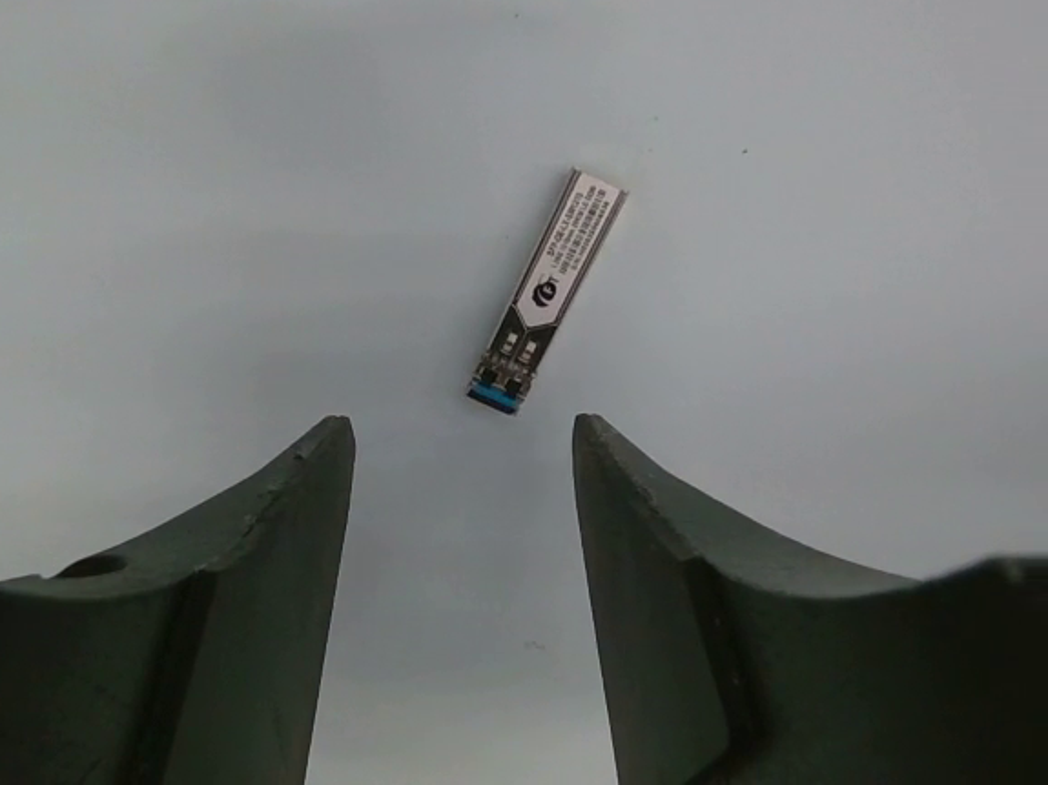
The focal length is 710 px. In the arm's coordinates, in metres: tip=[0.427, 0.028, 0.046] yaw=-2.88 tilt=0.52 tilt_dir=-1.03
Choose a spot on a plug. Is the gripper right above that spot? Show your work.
Plug: at (547, 290)
Spot straight below the gripper: (478, 392)
Error right in the picture: about 0.016 m
Error up in the picture: about 0.025 m
Picture right, in the arm's axes = (cos(yaw), sin(yaw)) = (cos(-2.88), sin(-2.88)) = (-0.966, -0.259)
Picture up, in the arm's axes = (-sin(yaw), cos(yaw)) = (0.259, -0.966)
Move = error right * picture right + error up * picture up = 0.016 * (-0.966, -0.259) + 0.025 * (0.259, -0.966) = (-0.009, -0.028) m
Target = tip + move = (0.427, 0.028) + (-0.009, -0.028) = (0.418, 0.000) m
Distance to move = sqrt((-0.009)^2 + (-0.028)^2) = 0.029 m
Lined up (within 0.02 m)? 0.029 >= 0.02, so no
